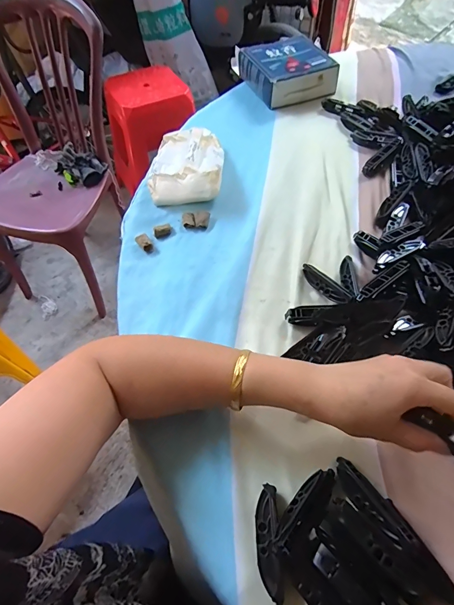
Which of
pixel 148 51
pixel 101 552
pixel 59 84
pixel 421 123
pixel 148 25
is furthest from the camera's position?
pixel 148 51

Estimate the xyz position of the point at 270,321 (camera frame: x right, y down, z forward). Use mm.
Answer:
(50, 22, 413)

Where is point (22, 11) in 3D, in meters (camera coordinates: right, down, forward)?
(-0.586, -0.834, 1.026)

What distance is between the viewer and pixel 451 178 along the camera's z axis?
18.50 inches

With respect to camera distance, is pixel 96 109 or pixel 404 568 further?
pixel 96 109

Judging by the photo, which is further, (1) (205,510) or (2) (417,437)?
(1) (205,510)

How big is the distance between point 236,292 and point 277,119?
0.393 m

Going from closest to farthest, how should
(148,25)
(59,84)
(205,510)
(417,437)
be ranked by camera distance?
(417,437), (205,510), (59,84), (148,25)

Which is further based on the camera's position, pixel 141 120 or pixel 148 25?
pixel 148 25

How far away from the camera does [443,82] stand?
0.706m

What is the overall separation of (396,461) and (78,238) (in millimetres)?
1080

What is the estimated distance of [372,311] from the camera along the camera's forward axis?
1.245ft

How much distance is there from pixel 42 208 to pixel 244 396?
1156mm

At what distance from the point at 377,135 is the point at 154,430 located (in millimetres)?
560

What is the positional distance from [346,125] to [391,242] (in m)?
0.312

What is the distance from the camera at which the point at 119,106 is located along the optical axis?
1.394 m

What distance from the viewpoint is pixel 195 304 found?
16.85 inches

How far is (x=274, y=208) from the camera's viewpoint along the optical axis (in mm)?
507

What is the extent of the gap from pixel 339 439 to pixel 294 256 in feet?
0.749

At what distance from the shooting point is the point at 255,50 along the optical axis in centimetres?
68.6

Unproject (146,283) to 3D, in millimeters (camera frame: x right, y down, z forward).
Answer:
(-101, -24, 450)

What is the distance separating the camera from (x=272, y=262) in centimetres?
45.8

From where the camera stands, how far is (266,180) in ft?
1.790
